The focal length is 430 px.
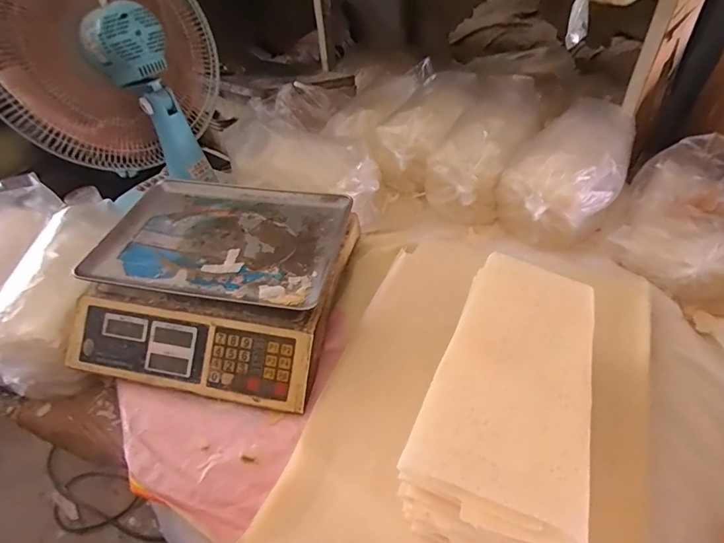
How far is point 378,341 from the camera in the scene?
58.2 centimetres

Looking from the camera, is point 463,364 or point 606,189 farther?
point 606,189

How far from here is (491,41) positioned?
1684mm

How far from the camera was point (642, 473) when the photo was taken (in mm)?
404

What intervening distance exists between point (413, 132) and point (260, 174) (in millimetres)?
289

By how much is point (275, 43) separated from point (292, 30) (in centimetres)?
8.0

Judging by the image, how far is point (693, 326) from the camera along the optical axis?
55.5 cm

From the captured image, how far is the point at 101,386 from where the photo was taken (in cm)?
65.3

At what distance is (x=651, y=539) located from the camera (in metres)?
0.406

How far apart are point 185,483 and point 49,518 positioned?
2.597 feet

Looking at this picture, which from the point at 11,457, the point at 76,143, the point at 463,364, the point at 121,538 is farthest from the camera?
the point at 11,457

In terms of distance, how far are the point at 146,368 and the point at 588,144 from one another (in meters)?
0.775

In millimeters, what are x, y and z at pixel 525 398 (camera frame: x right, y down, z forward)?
(134, 104, 352)

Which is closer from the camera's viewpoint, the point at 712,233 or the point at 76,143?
the point at 712,233

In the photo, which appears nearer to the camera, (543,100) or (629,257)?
(629,257)

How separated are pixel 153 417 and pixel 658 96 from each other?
1.084m

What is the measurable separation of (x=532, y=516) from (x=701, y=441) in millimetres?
292

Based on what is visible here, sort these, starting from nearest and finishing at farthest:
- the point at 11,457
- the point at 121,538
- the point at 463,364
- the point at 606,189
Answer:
the point at 463,364
the point at 606,189
the point at 121,538
the point at 11,457

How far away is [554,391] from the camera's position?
13.98 inches

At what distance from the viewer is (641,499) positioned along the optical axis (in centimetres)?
39.0

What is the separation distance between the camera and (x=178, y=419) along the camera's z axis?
532 millimetres

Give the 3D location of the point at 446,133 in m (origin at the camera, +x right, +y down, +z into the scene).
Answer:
(0.153, -0.250, 0.779)

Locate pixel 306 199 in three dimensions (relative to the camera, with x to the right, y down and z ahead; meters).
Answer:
(-0.089, -0.115, 0.689)
